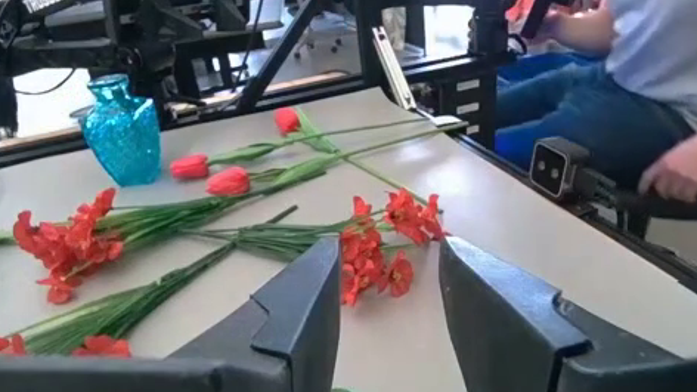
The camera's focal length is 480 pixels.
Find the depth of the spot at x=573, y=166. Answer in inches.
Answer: The camera is 16.8 in from the spot at x=573, y=166.
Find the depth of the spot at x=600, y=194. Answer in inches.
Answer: The camera is 16.4 in from the spot at x=600, y=194.
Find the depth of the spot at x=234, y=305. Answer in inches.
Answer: The camera is 14.6 in from the spot at x=234, y=305.
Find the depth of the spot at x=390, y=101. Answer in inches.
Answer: The camera is 29.1 in from the spot at x=390, y=101.
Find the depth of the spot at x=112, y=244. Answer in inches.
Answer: The camera is 16.5 in from the spot at x=112, y=244.
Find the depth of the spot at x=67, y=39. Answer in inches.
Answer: The camera is 27.0 in from the spot at x=67, y=39.
